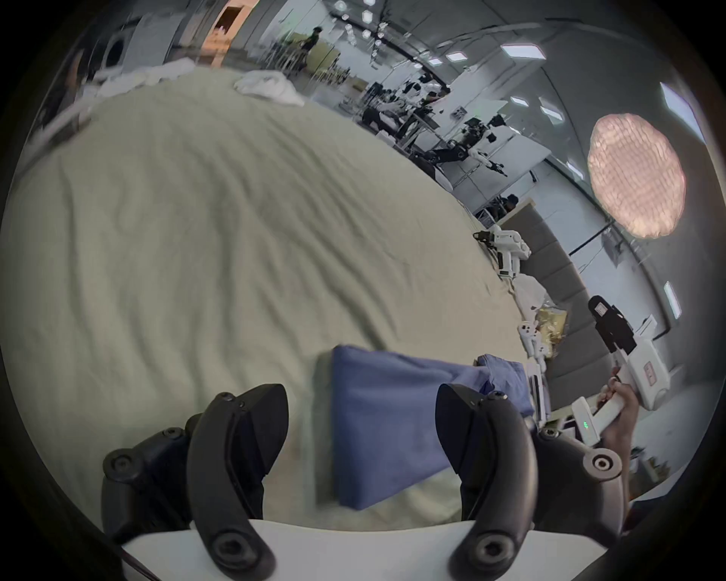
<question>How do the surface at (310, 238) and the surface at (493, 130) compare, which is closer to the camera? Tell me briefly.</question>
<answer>The surface at (310, 238), I think.</answer>
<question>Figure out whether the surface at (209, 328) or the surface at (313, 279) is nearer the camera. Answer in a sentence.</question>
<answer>The surface at (209, 328) sits closer.</answer>
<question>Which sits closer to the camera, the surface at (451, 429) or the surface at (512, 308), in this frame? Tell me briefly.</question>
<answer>The surface at (451, 429).</answer>
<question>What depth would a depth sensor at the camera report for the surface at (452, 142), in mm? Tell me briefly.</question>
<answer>Somewhere near 2146 mm.</answer>
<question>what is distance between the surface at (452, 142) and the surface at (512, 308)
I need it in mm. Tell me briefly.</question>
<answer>Best guess: 2475 mm.</answer>
